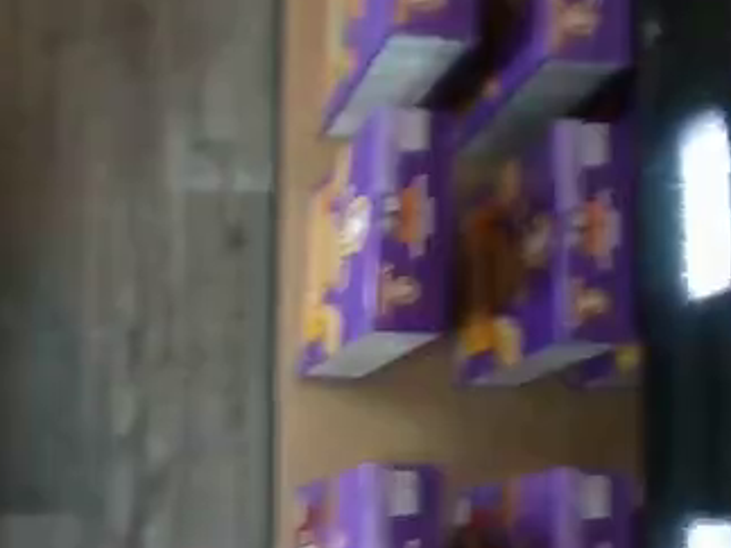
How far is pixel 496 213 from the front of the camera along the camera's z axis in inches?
37.62

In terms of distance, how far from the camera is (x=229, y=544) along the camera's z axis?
3.349 feet

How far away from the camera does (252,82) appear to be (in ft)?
3.637

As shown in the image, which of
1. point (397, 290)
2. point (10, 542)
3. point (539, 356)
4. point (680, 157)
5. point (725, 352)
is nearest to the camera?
point (725, 352)

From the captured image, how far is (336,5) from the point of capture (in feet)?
3.279

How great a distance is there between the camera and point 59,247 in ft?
3.412

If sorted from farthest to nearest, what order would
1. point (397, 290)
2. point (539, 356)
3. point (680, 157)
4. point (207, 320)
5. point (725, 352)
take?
point (207, 320), point (539, 356), point (397, 290), point (680, 157), point (725, 352)

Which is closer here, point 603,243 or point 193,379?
point 603,243

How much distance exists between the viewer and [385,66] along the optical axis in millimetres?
891

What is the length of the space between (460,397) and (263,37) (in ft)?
1.107

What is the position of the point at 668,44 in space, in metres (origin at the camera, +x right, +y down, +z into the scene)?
(0.087, -0.066, 0.402)

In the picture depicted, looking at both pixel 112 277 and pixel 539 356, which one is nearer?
pixel 539 356

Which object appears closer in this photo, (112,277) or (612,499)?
(612,499)

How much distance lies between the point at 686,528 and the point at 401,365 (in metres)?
0.644

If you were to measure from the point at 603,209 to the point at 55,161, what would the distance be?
43.6 centimetres

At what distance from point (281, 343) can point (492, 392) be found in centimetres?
16.4

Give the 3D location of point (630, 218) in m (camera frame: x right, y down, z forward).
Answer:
(0.165, -0.034, 0.859)

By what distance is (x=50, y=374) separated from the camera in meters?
1.017

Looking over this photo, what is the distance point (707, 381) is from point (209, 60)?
79.6 cm

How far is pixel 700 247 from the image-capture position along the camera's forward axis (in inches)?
14.75

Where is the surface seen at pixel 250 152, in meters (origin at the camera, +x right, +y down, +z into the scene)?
(-0.092, -0.096, 1.094)

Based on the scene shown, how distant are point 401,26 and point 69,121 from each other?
0.336m

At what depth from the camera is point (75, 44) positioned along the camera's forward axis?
108.0 centimetres
